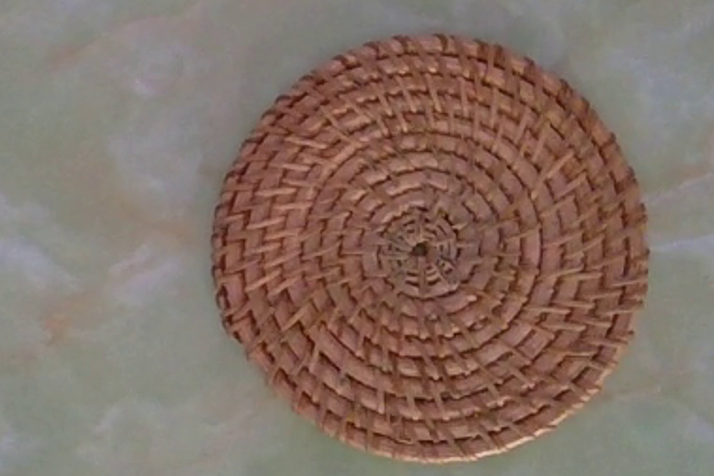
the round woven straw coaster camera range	18.5 centimetres.
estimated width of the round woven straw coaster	10.5 centimetres.
